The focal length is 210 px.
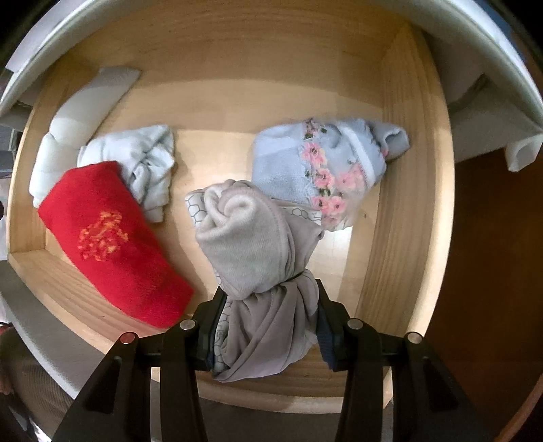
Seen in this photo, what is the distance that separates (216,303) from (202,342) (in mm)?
23

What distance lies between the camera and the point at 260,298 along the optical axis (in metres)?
0.10

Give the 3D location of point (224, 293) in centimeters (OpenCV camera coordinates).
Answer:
(-2.2, 3.1, 9.8)

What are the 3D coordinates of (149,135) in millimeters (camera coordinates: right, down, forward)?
(-211, -165, 294)

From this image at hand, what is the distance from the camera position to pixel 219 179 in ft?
1.15

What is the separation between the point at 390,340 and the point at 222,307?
0.248 feet

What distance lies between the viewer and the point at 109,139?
0.25 m

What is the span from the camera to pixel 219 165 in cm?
34.9

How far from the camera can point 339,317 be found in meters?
0.08

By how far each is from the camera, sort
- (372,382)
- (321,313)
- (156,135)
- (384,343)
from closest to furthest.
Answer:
(372,382) < (384,343) < (321,313) < (156,135)

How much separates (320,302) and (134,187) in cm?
30.7

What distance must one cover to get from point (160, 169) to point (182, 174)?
52 mm

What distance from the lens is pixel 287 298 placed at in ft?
0.31

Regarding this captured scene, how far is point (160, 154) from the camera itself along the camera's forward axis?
0.31 meters

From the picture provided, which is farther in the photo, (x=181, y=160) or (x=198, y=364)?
(x=181, y=160)

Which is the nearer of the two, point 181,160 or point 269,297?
point 269,297

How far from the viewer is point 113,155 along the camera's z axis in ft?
0.84

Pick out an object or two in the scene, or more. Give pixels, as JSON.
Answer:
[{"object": "beige-grey rolled underwear", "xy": [251, 245]}, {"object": "floral blue roll", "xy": [319, 170]}, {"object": "drawer", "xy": [400, 190]}, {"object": "red roll", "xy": [112, 245]}]
